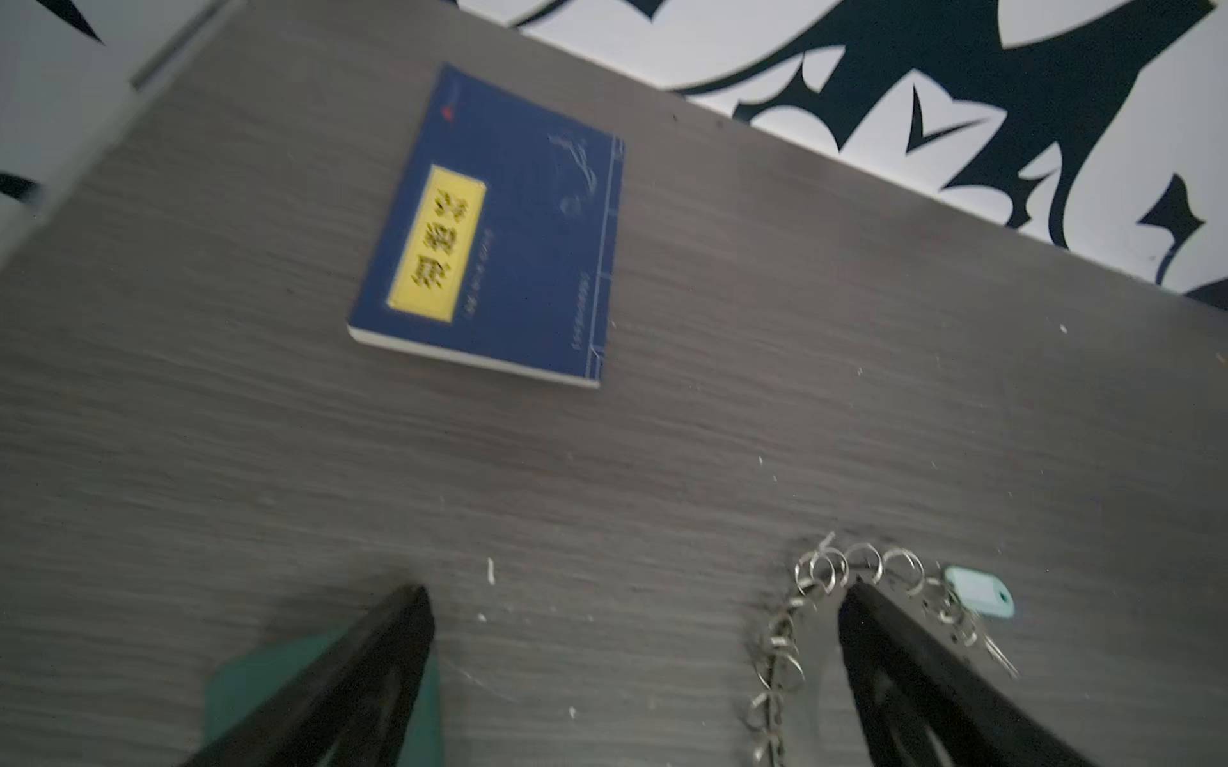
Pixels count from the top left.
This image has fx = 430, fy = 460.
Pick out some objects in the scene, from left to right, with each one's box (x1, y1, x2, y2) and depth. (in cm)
1. blue book: [349, 65, 625, 387]; 25.3 cm
2. metal ring chain: [746, 532, 1019, 767]; 24.9 cm
3. light blue key tag: [943, 566, 1015, 619]; 26.9 cm

